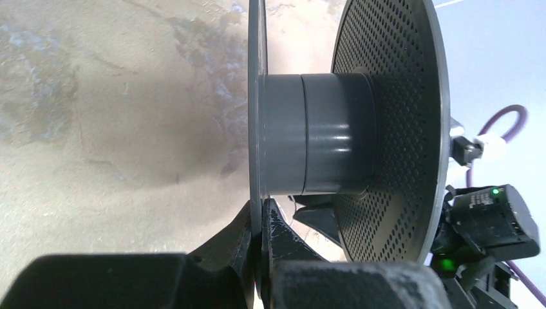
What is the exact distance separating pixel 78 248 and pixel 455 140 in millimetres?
330

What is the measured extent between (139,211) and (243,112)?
157 millimetres

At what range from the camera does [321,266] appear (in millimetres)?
34

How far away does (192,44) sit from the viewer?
27.7 centimetres

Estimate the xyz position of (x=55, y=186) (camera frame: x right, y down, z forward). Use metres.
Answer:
(-0.160, 0.021, 0.197)

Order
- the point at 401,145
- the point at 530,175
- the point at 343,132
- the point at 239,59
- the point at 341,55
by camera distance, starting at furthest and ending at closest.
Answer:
1. the point at 530,175
2. the point at 239,59
3. the point at 341,55
4. the point at 343,132
5. the point at 401,145

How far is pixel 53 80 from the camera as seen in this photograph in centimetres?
19.4

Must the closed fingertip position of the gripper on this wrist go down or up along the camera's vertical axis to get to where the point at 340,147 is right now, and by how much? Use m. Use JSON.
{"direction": "up", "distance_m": 0.030}

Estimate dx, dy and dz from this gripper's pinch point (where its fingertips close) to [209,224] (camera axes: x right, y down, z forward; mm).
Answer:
(-66, 49, 154)

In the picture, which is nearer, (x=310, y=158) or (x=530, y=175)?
(x=310, y=158)

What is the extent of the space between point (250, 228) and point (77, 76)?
195mm

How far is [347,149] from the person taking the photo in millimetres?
144

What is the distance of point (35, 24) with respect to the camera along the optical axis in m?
0.186

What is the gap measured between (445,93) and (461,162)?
0.646 feet

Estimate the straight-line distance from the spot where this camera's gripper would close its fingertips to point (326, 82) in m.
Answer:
0.074

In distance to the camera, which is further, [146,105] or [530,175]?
[530,175]

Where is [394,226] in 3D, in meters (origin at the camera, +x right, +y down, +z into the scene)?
(0.054, 0.032, 0.128)

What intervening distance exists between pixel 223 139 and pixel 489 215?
0.925ft

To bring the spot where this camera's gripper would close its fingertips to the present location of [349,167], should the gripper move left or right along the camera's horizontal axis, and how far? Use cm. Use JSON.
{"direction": "right", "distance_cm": 4.6}

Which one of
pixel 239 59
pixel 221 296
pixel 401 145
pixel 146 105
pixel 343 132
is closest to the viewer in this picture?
pixel 221 296

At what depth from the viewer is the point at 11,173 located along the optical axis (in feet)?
0.588

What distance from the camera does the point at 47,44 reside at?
0.191 meters

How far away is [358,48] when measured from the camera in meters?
0.162

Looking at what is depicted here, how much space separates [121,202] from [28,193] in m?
0.061

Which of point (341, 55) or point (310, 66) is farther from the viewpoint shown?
point (310, 66)

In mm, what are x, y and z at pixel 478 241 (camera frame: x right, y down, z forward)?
(206, 87, 281)

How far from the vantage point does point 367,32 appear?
0.494ft
